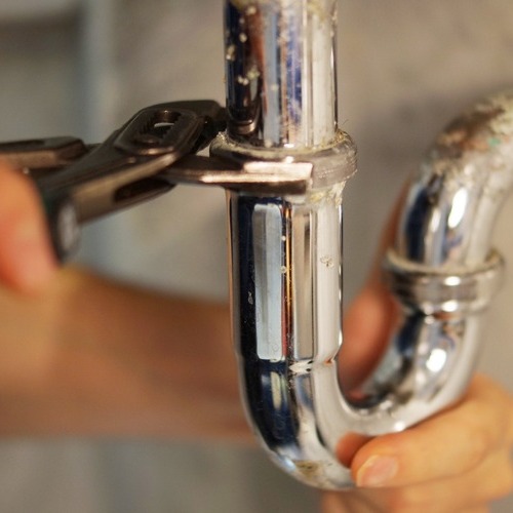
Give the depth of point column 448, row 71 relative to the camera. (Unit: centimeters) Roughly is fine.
around 68 cm
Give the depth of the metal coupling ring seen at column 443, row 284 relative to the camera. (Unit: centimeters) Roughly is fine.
around 51 cm
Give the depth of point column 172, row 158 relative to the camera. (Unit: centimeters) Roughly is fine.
around 41 cm
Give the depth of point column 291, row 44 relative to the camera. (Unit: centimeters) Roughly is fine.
around 41 cm
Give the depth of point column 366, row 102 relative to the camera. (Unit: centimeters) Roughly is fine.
around 69 cm
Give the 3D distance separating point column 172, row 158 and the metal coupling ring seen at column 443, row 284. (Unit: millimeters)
around 147 mm
